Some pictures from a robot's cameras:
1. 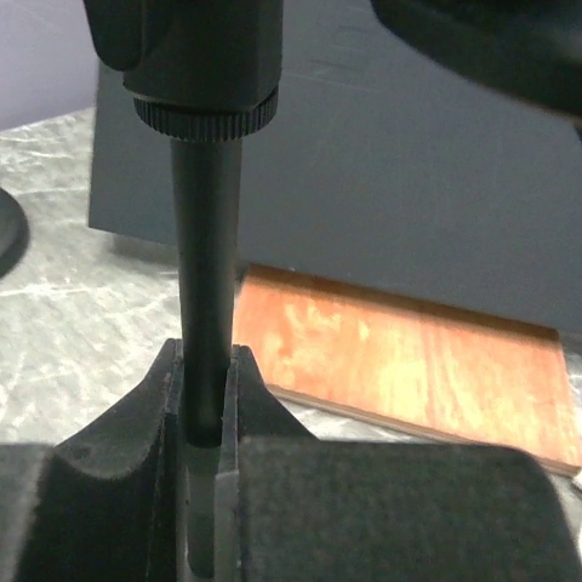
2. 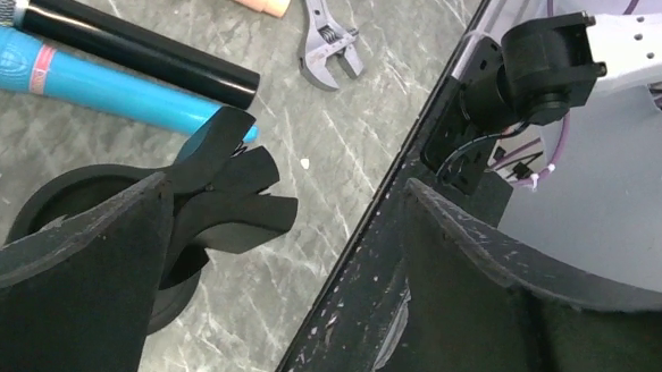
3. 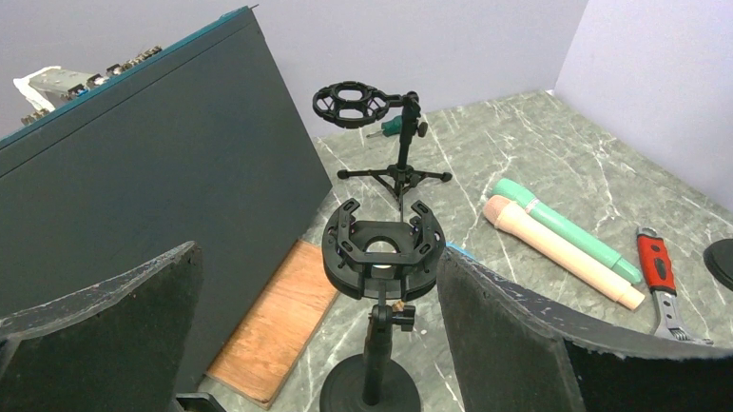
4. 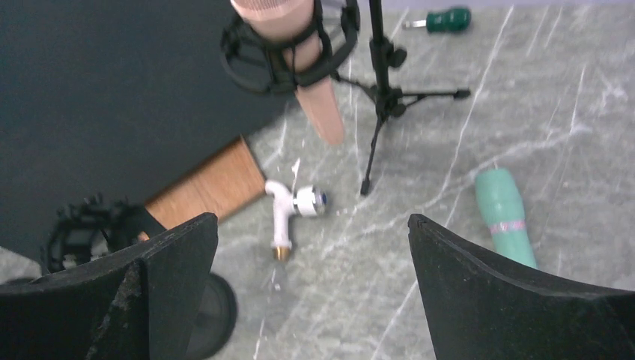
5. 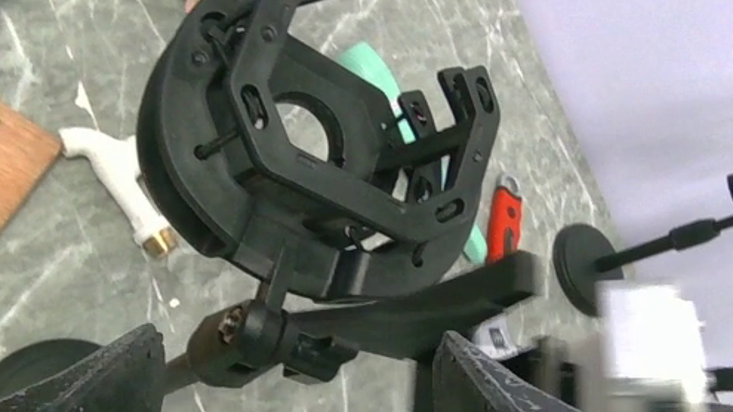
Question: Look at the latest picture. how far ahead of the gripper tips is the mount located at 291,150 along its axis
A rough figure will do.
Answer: The forward offset of the mount located at 291,150 from the gripper's fingertips along the gripper's pointing direction is 4 cm.

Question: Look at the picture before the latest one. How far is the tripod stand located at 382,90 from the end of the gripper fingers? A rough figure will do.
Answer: Distance from the fingertips to the tripod stand located at 382,90: 27 cm.

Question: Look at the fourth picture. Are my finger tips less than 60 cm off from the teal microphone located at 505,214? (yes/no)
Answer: yes

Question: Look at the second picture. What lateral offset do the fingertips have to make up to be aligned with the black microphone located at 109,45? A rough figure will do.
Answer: Laterally, the black microphone located at 109,45 lies away from the gripper tips by 15 cm to the left.

